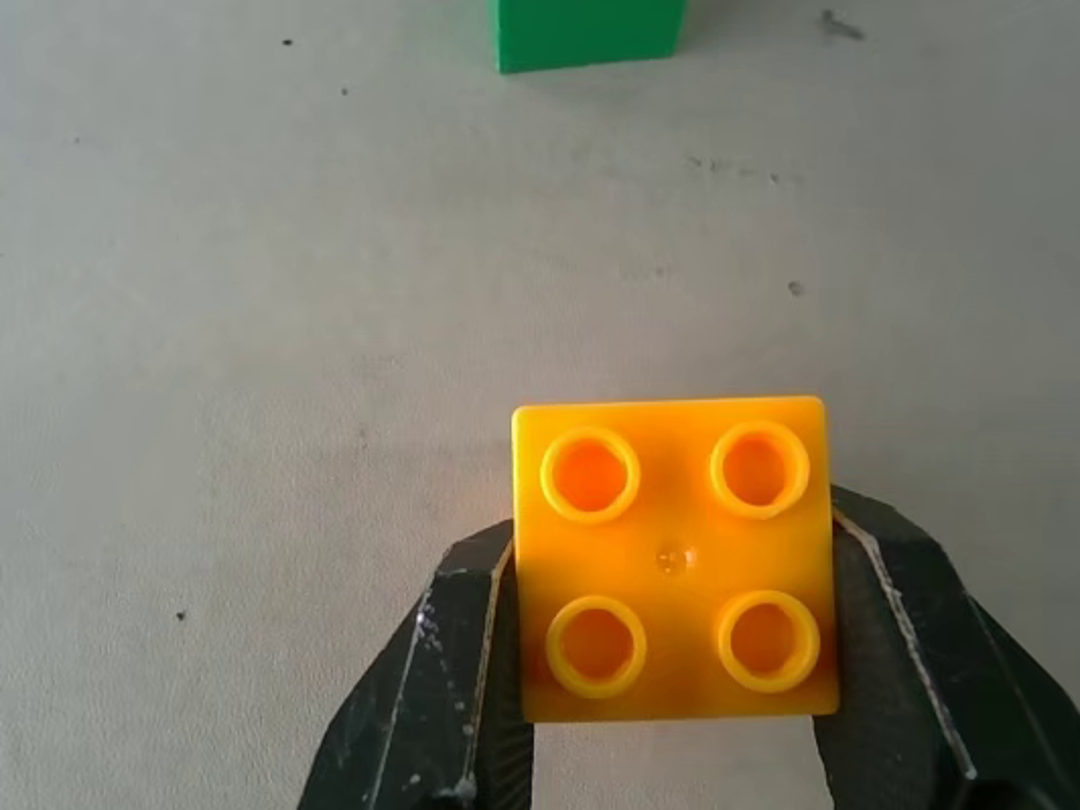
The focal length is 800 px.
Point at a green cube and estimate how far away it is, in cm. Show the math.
Pixel: (536, 31)
Endpoints: (496, 36), (677, 36)
Size in pixels = 677 - 496 = 181 px
True size ≈ 3.1 cm
Distance = focal length · true size / size in pixels = 800 · 3.1 / 181 = 13.7 cm
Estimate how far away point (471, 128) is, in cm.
13.2
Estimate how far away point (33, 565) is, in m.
0.112
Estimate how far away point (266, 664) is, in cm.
10.7
